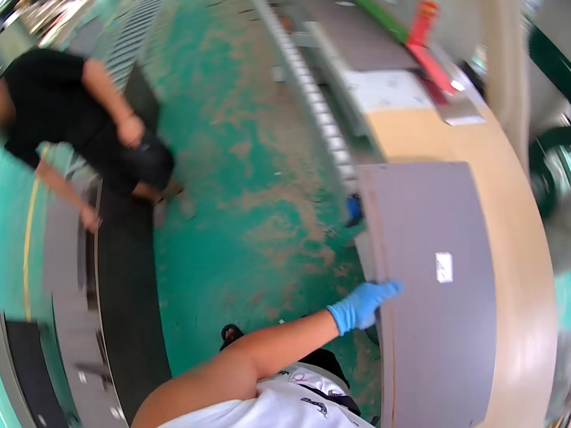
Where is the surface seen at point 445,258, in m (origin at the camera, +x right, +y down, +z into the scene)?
(0.350, 0.100, 0.453)

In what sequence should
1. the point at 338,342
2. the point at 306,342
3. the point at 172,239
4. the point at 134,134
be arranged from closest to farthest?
the point at 306,342, the point at 134,134, the point at 338,342, the point at 172,239

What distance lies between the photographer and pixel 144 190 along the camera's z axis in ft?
4.050

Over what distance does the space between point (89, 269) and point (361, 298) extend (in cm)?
132.7

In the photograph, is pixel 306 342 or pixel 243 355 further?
pixel 306 342

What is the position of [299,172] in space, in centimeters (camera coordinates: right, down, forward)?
(9.7, -29.1, 171.6)

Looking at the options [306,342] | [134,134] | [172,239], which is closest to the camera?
[306,342]

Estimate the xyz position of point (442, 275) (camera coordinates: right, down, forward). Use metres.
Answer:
(0.337, 0.135, 0.443)

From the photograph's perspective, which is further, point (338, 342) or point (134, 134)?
point (338, 342)

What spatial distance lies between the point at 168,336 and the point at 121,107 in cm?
130.2

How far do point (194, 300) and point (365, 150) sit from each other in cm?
147.2

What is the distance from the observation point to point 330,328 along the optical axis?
40.8cm

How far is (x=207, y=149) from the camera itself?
1672 mm

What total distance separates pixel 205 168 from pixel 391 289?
4.907 feet

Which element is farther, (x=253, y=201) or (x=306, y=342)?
(x=253, y=201)

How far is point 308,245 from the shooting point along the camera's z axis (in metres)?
1.463

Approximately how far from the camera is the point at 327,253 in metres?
1.435

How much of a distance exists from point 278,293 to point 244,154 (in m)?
0.953

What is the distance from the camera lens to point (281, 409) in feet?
0.652

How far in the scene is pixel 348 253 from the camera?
1.455 metres

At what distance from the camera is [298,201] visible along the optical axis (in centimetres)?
153.9

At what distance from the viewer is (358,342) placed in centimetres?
122.3

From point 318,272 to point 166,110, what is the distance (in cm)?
173.1
